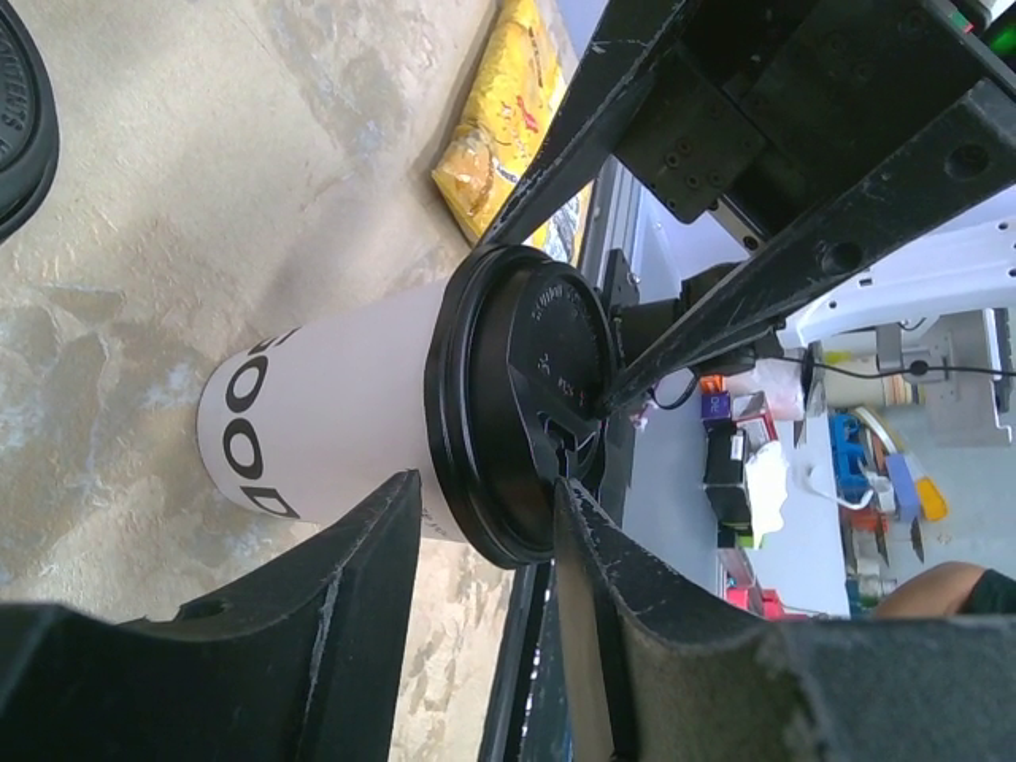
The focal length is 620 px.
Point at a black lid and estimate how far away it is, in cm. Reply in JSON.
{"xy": [519, 361], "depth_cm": 14.8}
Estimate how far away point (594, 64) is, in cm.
16.8
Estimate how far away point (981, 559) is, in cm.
241.0
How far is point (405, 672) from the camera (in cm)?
28.0
